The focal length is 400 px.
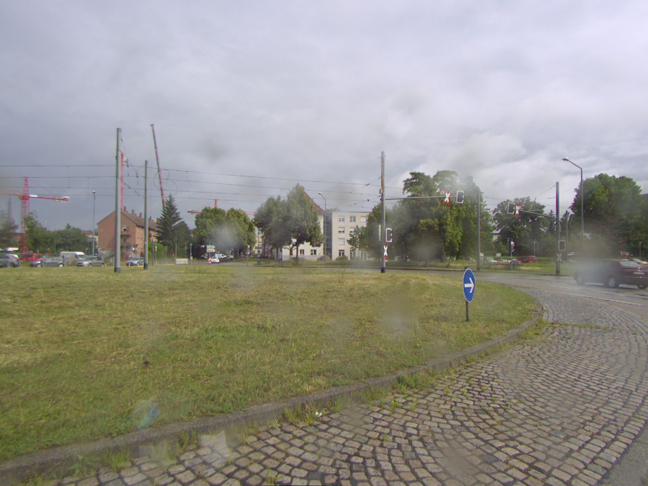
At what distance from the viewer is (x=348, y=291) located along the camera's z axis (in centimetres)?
1103

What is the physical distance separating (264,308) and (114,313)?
281cm

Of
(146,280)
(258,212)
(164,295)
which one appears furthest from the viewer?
(258,212)

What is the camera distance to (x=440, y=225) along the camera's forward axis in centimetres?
5025

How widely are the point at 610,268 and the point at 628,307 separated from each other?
1160cm

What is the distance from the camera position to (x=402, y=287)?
12857 mm

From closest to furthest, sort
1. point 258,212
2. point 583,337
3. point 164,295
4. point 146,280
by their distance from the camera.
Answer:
point 583,337 < point 164,295 < point 146,280 < point 258,212

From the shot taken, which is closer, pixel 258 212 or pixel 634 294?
pixel 634 294

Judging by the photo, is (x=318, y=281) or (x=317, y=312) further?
(x=318, y=281)

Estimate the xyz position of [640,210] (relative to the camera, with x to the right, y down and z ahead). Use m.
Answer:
(31.90, -3.13, 42.15)

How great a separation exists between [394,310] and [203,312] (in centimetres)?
378

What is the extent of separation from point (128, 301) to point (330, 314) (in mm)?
4648

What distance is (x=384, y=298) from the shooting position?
9.87 metres

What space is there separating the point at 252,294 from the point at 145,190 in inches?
1044

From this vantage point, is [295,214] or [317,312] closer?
[317,312]

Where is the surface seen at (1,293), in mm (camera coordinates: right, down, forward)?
(-7497, 1126, 8885)

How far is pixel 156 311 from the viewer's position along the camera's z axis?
7674 millimetres

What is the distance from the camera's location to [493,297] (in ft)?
36.2

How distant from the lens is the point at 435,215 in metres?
51.2

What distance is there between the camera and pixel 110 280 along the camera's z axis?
12.3 meters

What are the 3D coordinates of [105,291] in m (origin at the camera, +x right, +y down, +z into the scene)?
(-5.65, 1.21, 10.00)

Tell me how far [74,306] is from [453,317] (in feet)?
24.2

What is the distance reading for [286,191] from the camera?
202ft
